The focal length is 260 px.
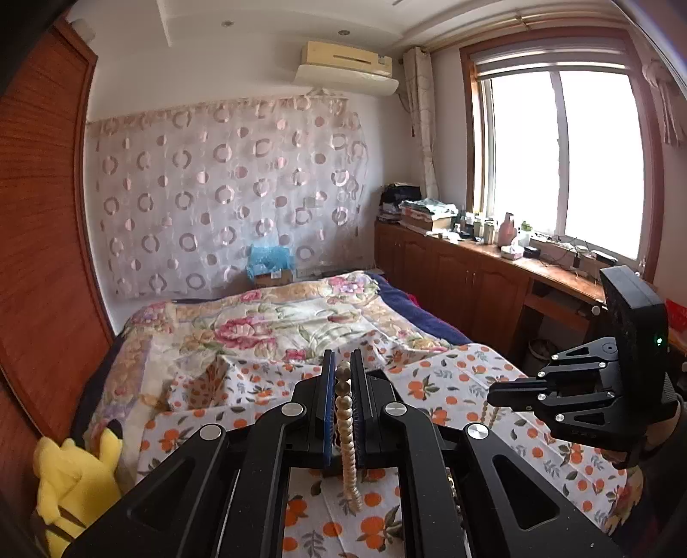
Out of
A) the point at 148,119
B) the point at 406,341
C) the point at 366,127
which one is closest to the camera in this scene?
the point at 406,341

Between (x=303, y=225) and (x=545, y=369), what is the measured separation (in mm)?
2105

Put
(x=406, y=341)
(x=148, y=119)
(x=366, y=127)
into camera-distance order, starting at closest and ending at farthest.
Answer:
(x=406, y=341), (x=148, y=119), (x=366, y=127)

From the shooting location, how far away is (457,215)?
73.13 inches

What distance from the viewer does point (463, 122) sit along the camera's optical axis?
5.348 ft

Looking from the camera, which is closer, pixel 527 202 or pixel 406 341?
pixel 406 341

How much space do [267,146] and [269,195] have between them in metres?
0.40

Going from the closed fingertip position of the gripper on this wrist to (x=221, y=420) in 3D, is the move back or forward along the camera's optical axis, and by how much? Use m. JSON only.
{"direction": "forward", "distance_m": 0.215}

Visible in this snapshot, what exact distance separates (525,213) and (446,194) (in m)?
0.72

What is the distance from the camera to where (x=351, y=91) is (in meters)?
1.83

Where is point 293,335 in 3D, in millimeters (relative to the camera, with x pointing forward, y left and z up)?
(1085, 210, -182)

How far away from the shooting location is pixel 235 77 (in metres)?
1.43

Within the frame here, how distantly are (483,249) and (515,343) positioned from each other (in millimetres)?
610

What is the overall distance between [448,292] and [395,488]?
1617mm

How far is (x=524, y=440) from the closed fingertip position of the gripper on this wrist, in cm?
37.4

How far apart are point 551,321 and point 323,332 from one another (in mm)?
1422

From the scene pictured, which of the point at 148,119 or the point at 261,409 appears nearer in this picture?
the point at 261,409

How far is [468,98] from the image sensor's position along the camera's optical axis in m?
1.48

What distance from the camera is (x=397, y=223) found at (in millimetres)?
2175

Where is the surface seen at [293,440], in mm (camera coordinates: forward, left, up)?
(69, 15, -44)

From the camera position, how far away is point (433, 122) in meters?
1.84

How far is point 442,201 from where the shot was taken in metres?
2.08

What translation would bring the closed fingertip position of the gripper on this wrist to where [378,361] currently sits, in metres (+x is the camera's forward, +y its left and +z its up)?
(0.642, -0.107, -0.174)

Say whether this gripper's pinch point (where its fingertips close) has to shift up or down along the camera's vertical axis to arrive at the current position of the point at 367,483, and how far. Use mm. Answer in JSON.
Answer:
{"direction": "down", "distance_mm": 202}

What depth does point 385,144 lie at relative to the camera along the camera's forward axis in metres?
2.14

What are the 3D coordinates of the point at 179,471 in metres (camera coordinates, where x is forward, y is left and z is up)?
(0.047, 0.043, -0.047)
